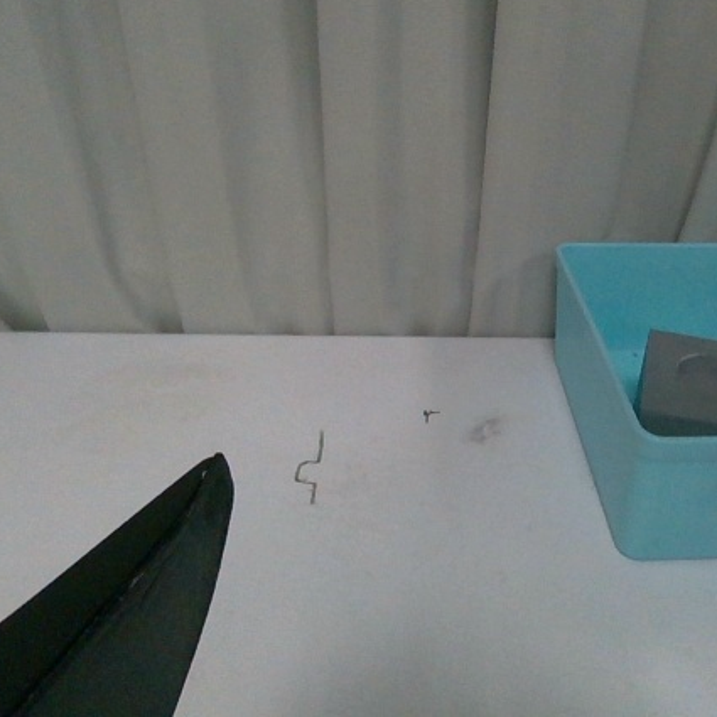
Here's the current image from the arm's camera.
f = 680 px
up-down alignment to the blue box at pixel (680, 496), tool frame - 20 centimeters down
sideways move to the blue box - 13 centimeters to the right
estimated depth of the blue box - 37 centimeters
